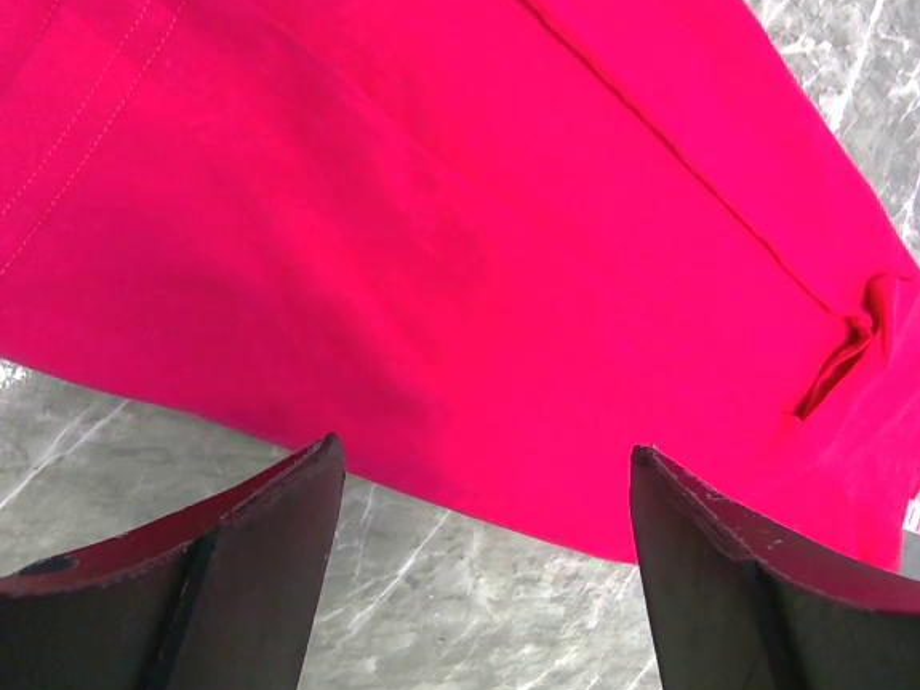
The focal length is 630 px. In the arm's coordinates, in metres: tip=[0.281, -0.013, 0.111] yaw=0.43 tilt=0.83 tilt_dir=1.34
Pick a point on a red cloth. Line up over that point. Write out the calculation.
Red cloth: pixel (506, 240)
Where the gripper would land: (346, 372)
Gap right in the image ≈ 0.068 m
Gap up in the image ≈ 0.046 m
Image right, in the arm's axes = (cos(yaw), sin(yaw)) = (cos(0.43), sin(0.43)) = (0.909, 0.417)
Image up, in the arm's axes = (-sin(yaw), cos(yaw)) = (-0.417, 0.909)
Move = gap right · image right + gap up · image up = 0.068 · (0.909, 0.417) + 0.046 · (-0.417, 0.909) = (0.043, 0.070) m
Target = tip + move = (0.281, -0.013) + (0.043, 0.070) = (0.324, 0.057) m
Distance to move = √(0.043² + 0.070²) = 0.082 m
Lined up before the move (within 0.02 m)? 0.082 ≥ 0.02, so no
